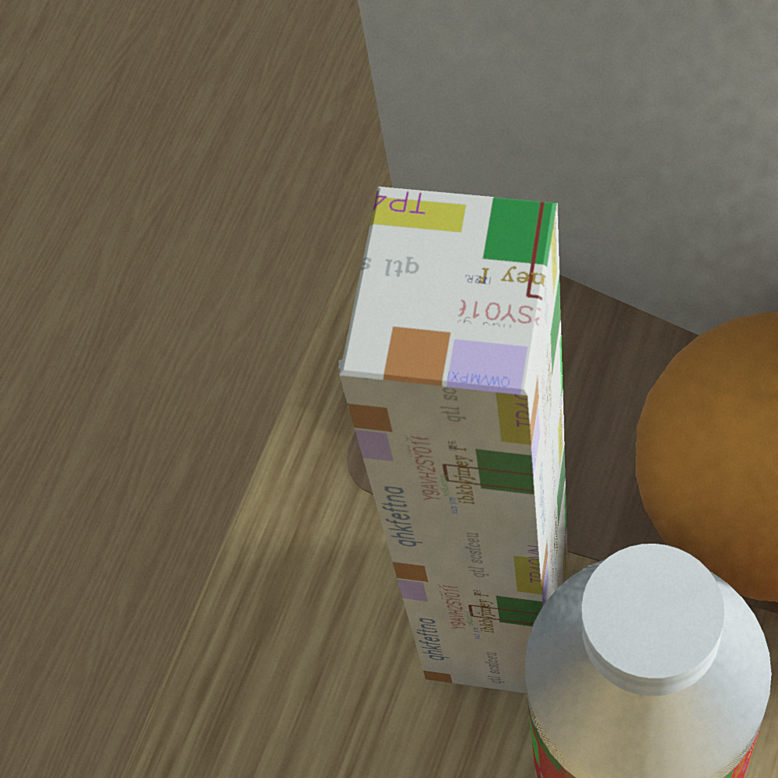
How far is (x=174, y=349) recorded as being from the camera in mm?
1322

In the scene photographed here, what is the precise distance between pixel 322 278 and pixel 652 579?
97.9 cm

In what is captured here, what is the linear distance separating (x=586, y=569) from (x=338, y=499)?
0.440ft

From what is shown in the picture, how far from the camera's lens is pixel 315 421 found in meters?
0.55

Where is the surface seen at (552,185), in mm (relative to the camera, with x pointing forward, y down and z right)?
(513, -60, 48)

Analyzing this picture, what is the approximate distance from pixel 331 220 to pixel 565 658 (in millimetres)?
991

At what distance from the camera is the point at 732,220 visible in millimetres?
478

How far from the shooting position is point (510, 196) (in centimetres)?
53.2

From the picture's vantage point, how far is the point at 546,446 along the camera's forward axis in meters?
0.38

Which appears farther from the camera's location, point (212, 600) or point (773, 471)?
point (212, 600)

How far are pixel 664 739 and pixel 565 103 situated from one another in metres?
0.18

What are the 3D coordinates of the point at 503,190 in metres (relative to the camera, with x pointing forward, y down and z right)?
(0.531, -0.061, 0.035)

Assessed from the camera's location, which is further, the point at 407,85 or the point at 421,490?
the point at 407,85

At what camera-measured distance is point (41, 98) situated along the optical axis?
144.1 centimetres

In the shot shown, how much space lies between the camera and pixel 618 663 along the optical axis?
364 millimetres

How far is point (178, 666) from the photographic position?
1.686ft

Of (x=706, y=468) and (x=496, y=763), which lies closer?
(x=706, y=468)
